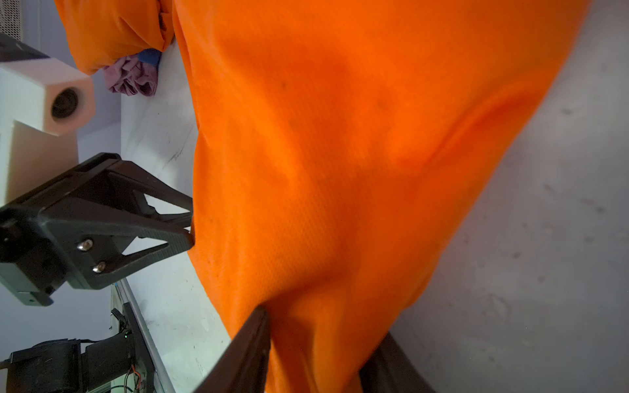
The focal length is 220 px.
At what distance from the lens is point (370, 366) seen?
71mm

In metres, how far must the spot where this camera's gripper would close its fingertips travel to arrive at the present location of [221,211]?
0.064

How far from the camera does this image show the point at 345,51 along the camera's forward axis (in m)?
0.067

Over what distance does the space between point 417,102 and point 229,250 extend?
9.8 centimetres

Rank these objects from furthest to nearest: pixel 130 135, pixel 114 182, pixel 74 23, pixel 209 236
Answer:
pixel 130 135
pixel 74 23
pixel 114 182
pixel 209 236

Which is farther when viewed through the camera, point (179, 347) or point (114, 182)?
point (179, 347)

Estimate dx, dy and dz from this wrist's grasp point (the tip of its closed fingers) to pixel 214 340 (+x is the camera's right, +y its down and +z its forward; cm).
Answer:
(-8.8, 7.4, 10.3)

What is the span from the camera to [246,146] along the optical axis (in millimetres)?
92

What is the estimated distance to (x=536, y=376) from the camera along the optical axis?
0.064 metres

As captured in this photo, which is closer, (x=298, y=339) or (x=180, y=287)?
(x=298, y=339)

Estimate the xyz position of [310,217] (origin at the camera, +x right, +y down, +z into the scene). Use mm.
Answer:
(0, 8, 74)

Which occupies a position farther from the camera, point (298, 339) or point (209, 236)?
point (209, 236)

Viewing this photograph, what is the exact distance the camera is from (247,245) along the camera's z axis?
9.0cm

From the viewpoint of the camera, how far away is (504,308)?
6.8 centimetres

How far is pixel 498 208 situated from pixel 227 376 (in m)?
0.092

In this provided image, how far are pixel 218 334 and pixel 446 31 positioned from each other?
0.779ft

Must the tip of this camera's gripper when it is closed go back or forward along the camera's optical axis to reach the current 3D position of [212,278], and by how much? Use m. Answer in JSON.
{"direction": "forward", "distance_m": 0.028}

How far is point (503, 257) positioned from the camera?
68 mm

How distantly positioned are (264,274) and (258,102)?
0.197 feet

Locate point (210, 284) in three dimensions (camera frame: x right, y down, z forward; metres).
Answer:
(-0.057, 0.049, 0.125)

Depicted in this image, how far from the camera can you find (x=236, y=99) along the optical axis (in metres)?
0.092

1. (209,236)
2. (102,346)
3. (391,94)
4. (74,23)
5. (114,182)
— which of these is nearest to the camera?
(391,94)

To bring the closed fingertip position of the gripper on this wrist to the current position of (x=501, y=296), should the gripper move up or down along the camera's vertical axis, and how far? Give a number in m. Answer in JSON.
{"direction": "up", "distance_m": 0.020}

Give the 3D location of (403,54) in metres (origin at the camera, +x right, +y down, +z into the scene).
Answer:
(0.025, -0.035, 0.060)

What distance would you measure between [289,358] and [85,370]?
0.472 meters

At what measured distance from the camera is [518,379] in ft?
0.217

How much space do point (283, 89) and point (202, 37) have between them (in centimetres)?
4.9
